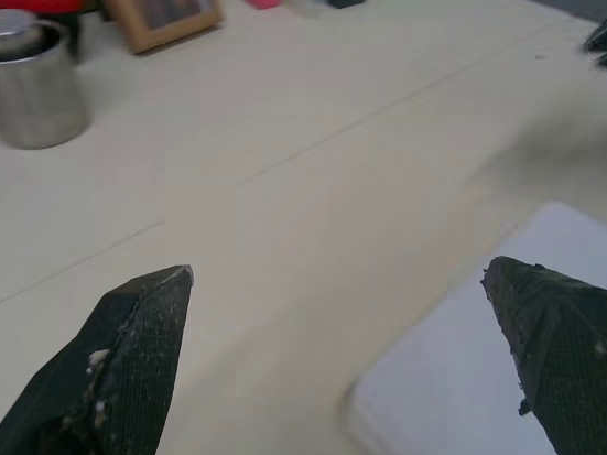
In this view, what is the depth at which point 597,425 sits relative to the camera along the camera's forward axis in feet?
0.21

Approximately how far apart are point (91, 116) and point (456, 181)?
1.029 feet

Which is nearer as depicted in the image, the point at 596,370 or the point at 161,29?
the point at 596,370

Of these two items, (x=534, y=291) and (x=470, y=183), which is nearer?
(x=534, y=291)

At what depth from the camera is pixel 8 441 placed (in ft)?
0.17

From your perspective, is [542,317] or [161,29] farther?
[161,29]

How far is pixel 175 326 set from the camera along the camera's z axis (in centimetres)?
8.9

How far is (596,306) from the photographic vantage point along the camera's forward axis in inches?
2.75

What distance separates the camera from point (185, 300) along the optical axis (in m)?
0.10

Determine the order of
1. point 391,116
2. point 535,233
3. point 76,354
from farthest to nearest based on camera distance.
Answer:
point 391,116, point 535,233, point 76,354

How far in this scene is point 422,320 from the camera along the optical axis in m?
0.23

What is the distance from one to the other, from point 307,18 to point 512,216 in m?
0.40

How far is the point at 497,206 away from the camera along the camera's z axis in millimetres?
308

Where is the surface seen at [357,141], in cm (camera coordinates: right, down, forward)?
(4.6, -7.2, 36.5)

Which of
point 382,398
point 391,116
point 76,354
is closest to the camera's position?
point 76,354

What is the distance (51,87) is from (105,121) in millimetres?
58

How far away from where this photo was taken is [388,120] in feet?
1.28

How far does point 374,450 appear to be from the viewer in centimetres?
19.1

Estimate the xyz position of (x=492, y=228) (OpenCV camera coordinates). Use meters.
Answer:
(0.127, 0.001, 0.289)

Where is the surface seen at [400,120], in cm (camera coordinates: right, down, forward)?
(8.8, -9.6, 39.2)

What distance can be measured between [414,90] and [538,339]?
0.40m

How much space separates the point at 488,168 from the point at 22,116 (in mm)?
358

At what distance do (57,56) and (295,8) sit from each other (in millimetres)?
354
